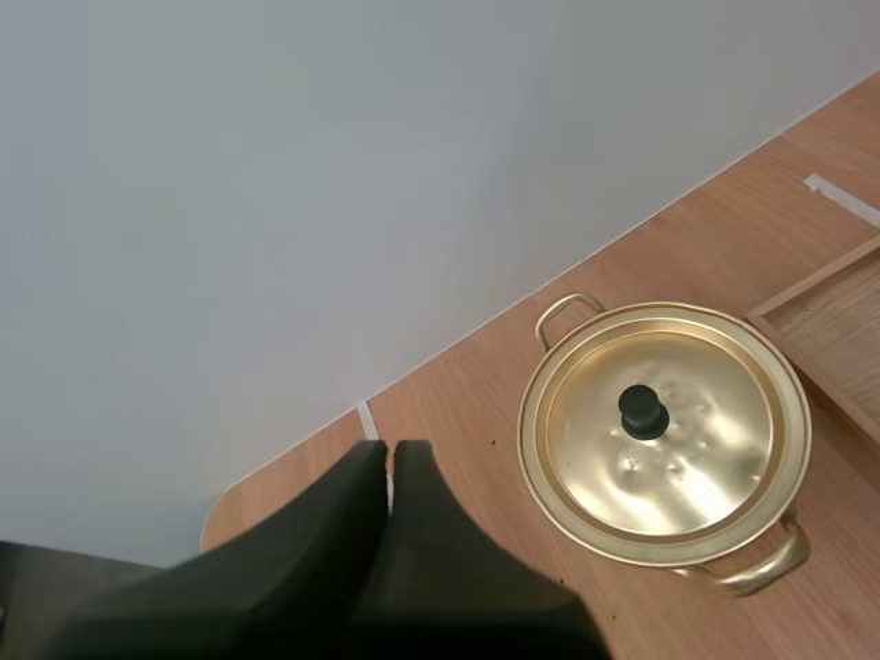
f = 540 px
Side to side, the width of the pot at (x=770, y=512) is about 16.8 cm.
For the lid at (x=693, y=462), the width is 16.6 cm.
The lid at (x=693, y=462) has a depth from the camera of 30.1 cm.
The pot at (x=770, y=512) lies at roughly 26.9 cm from the camera.
